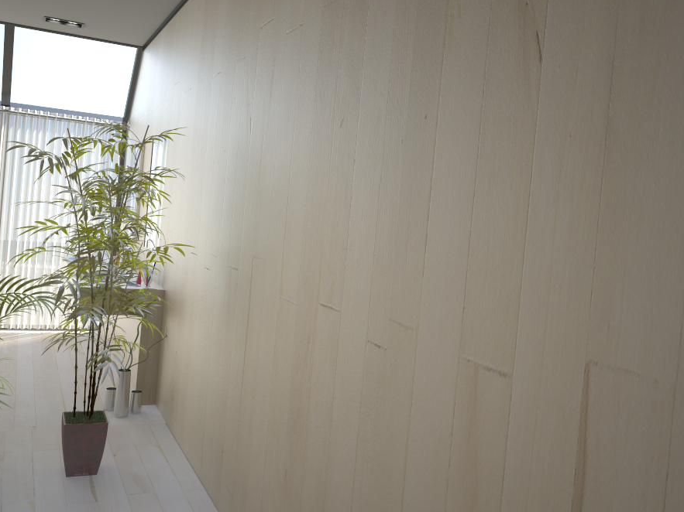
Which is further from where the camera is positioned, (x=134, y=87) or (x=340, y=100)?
(x=134, y=87)

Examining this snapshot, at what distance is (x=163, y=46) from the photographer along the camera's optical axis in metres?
5.26

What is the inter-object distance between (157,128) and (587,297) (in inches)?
181

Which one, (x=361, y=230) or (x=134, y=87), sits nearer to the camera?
(x=361, y=230)

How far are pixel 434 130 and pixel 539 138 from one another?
387 mm

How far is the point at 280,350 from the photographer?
2550 millimetres

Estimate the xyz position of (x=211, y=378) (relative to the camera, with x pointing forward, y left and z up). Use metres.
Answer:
(3.39, 0.64, -0.60)

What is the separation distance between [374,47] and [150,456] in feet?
8.73

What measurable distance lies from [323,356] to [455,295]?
2.46 feet

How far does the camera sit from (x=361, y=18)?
2.08 meters

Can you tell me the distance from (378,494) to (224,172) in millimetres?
2023

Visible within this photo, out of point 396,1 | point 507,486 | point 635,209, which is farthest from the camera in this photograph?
point 396,1

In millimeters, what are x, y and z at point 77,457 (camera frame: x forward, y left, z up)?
(3359, 1274, -971)

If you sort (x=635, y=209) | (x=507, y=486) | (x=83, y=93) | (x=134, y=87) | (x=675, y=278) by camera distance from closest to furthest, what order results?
1. (x=675, y=278)
2. (x=635, y=209)
3. (x=507, y=486)
4. (x=134, y=87)
5. (x=83, y=93)

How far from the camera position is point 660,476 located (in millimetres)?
1053

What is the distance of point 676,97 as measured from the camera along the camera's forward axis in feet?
3.44

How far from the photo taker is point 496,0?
147cm

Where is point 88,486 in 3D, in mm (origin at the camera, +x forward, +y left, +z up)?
(3285, 1192, -1082)

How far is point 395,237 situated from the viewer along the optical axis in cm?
182

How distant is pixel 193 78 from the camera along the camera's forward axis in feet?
13.8

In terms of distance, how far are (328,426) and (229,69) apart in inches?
80.5

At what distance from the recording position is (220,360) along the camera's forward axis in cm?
327

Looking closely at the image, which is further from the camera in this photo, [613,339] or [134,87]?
[134,87]
